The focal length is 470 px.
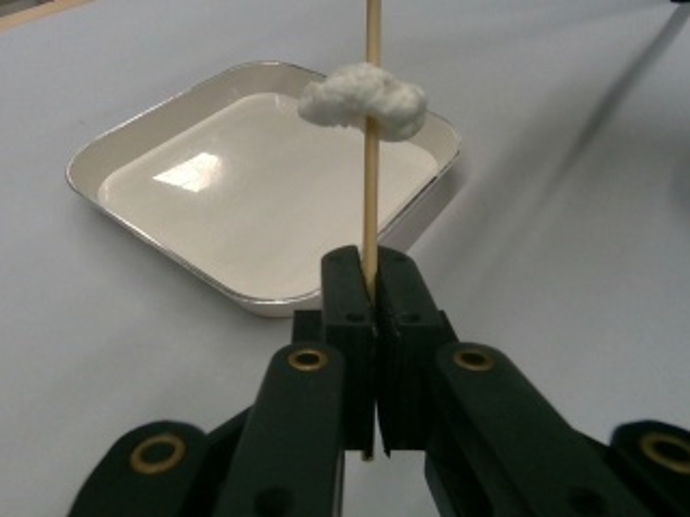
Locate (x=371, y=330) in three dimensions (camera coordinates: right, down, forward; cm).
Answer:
(0.4, 1.2, 7.7)

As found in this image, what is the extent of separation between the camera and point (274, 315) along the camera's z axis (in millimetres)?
171

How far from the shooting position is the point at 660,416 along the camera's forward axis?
158 mm

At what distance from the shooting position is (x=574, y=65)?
333 millimetres

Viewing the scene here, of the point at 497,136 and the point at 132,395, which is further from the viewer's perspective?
the point at 497,136

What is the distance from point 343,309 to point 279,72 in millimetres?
242

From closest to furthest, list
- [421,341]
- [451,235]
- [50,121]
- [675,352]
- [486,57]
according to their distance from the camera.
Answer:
[421,341] < [675,352] < [451,235] < [50,121] < [486,57]

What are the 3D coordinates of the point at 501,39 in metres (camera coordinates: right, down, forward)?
(0.118, -0.166, 0.362)

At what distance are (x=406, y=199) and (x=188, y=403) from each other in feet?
0.439

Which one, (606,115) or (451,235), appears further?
(606,115)

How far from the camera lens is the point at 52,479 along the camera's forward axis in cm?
13.5

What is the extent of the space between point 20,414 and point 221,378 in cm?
6.7

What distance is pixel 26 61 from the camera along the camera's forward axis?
0.321 meters

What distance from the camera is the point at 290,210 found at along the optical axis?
218mm

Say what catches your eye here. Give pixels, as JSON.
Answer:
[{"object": "skewer", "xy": [374, 162]}]

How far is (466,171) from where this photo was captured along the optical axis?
9.72 inches

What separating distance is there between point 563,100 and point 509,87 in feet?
0.111

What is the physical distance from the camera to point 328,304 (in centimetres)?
8.2
